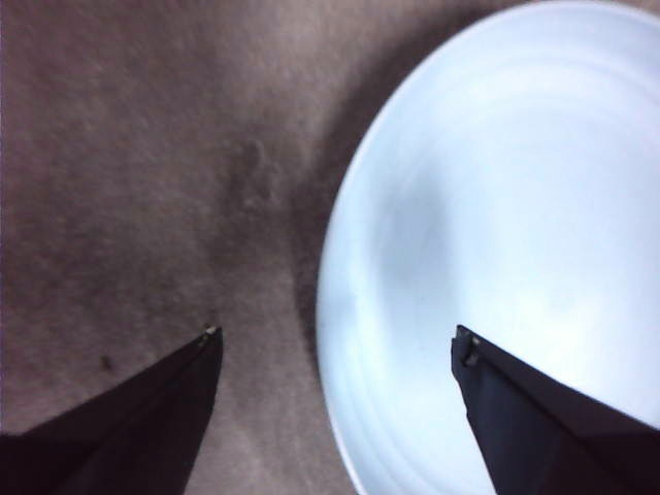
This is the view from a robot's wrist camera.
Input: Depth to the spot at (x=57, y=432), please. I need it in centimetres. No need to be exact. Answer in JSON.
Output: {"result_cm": 8}
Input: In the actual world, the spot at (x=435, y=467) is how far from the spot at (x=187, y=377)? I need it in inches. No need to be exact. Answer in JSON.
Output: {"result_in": 4}
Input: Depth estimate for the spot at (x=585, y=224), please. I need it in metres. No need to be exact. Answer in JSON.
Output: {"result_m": 0.18}
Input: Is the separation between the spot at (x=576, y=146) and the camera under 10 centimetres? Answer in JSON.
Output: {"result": false}
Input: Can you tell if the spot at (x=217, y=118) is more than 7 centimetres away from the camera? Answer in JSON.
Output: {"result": true}
